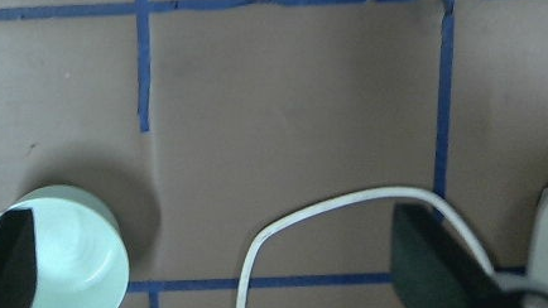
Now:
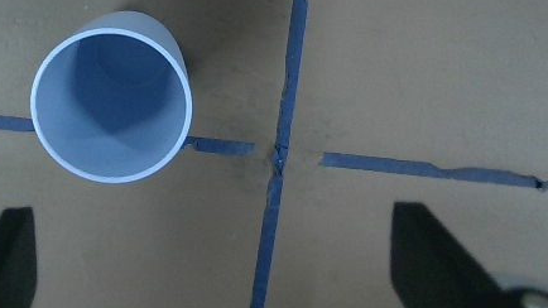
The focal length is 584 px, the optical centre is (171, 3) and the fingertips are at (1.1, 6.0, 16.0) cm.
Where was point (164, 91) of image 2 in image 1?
out of view
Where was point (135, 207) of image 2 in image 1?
[327, 63]
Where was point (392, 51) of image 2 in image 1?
out of view
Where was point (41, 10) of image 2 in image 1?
out of view
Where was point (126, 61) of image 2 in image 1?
out of view
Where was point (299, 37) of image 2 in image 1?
out of view
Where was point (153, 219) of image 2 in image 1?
[344, 71]
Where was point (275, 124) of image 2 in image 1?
out of view
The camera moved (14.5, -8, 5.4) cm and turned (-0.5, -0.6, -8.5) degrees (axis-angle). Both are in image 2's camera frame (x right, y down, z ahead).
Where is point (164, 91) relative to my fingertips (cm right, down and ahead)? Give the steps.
Match in image 1: out of view, so can't triangulate
Depth by eye ≈ 36.7 cm
Right of the camera = (x − centre x) × depth / focal length = (164 − 171) × 36.7 / 584 = -0.4 cm
Down from the camera = (y − centre y) × depth / focal length = (91 − 3) × 36.7 / 584 = 5.5 cm
Offset = (right, down, depth) − fingertips = (-0.4, 5.5, 36.7) − (1.1, 6.0, 16.0) = (-1.5, -0.5, 20.7) cm
Between the fingers? no
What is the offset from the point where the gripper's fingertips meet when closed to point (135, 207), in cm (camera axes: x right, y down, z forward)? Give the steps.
Match in image 1: (327, 63)
Lens distortion: small
With the camera's turn undone = (327, 63) rotated by (0.5, 0.6, 8.5) degrees = (323, 81)
Shift in x = 323 − 135 = 188 px
Pixels from centre = 323 − 171 = 152 px
Depth = (focal length × move right − pixels from centre × move ahead) / shift = (584 × 14.5 − 152 × 5.4) / 188 = (8468 − 820.8) / 188 = 7647.2 / 188 = 40.7 cm
Right of the camera = (x − centre x) × depth / focal length = (135 − 171) × 40.7 / 584 = -2.5 cm
Down from the camera = (y − centre y) × depth / focal length = (207 − 3) × 40.7 / 584 = 14.2 cm
Offset = (right, down, depth) − fingertips = (-2.5, 14.2, 40.7) − (1.1, 6.0, 16.0) = (-3.6, 8.2, 24.7) cm
Between the fingers? no
